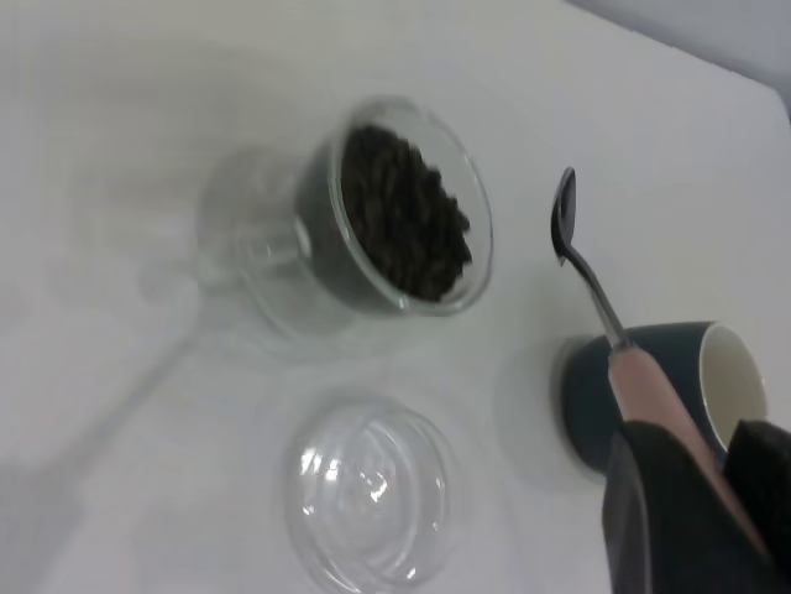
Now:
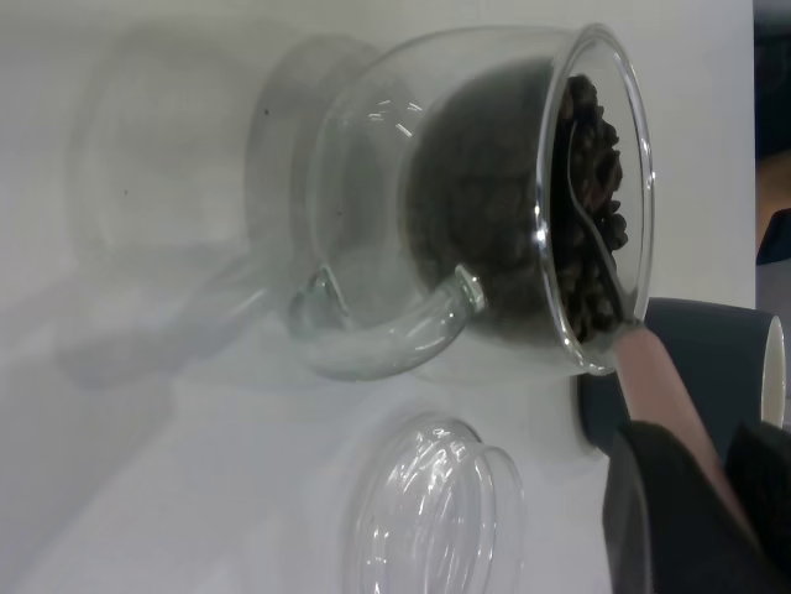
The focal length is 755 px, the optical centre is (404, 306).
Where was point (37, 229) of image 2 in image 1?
[53, 235]
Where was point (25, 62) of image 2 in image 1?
[48, 149]
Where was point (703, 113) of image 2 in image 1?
[735, 190]
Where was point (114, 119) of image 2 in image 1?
[104, 179]
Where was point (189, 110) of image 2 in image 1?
[157, 176]
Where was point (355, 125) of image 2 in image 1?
[292, 187]
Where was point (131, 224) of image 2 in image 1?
[115, 237]
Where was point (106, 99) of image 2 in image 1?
[99, 169]
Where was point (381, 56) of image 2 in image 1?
[317, 145]
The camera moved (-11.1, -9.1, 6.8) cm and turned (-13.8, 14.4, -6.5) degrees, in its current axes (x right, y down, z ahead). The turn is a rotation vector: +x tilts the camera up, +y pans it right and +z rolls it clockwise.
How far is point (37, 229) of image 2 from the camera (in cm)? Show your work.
In image 1: (53, 235)
Lens distortion: small
With the camera's turn undone = (53, 235) rotated by (13.8, -14.4, 6.5) degrees = (-226, -51)
Parallax in y = -51 - 229 = -280 px
Pixels from centre = -51 - 306 = -357 px
Depth = (focal length * move down - pixels from centre * move ahead) / parallax = (755 * (-9.1) - (-357) * 6.8) / (-280) = (-6870.5 - (-2427.6)) / (-280) = -4442.9 / (-280) = 15.9 cm
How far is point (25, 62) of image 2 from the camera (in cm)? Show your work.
In image 1: (48, 149)
Lens distortion: small
With the camera's turn undone = (48, 149) rotated by (13.8, -14.4, 6.5) degrees = (-238, -172)
Parallax in x = -238 - 25 = -263 px
Pixels from centre = -238 - 404 = -642 px
Depth = (focal length * move right - pixels from centre * move ahead) / parallax = (755 * (-11.1) - (-642) * 6.8) / (-263) = (-8380.5 - (-4365.6)) / (-263) = -4014.9 / (-263) = 15.3 cm
